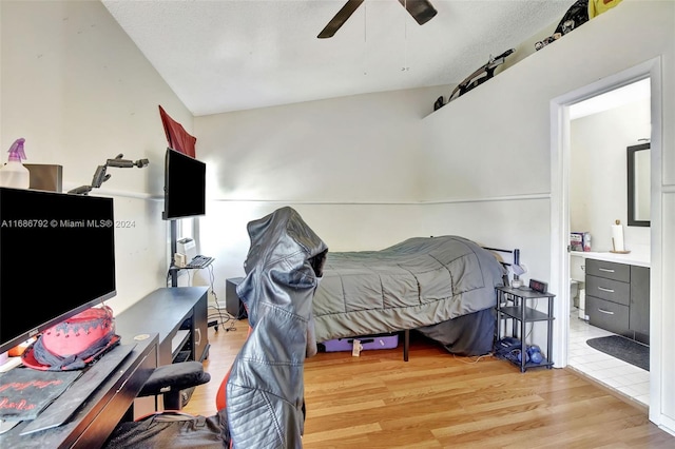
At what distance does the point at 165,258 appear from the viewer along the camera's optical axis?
106 inches

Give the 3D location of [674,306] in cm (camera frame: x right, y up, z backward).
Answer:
(183, -44, -167)

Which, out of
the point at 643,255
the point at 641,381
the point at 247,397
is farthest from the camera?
the point at 643,255

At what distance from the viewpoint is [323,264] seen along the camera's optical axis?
75 cm

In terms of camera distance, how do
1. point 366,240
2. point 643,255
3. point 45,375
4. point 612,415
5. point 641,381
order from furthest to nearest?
point 366,240
point 643,255
point 641,381
point 612,415
point 45,375

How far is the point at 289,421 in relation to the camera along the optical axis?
628mm

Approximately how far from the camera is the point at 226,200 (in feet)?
12.9

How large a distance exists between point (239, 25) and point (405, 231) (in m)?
3.19

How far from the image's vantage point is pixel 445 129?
3.88 metres

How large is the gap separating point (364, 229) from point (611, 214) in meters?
2.82

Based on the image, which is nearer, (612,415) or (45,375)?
(45,375)

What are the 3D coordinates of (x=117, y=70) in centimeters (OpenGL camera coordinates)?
(-136, 96, -191)

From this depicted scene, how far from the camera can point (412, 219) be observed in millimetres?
4457

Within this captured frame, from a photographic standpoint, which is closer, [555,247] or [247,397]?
[247,397]

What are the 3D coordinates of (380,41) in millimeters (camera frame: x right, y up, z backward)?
(390, 1669, -2809)

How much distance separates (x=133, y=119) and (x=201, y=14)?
84cm

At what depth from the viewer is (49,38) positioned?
4.36 feet

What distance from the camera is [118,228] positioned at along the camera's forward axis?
1.88m

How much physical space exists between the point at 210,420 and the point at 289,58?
109 inches

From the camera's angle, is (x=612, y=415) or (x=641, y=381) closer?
(x=612, y=415)

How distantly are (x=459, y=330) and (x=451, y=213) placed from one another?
1.59 meters

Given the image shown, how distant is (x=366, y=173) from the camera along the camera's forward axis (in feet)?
14.3

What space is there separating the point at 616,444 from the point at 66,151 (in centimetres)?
313
